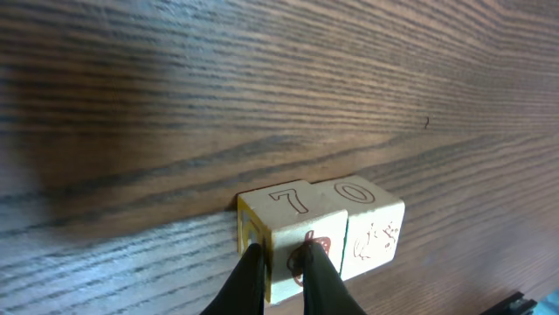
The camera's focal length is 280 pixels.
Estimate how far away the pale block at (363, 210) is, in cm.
11.7
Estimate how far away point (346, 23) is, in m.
0.109
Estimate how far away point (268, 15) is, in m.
0.093
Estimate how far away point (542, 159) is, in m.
0.252
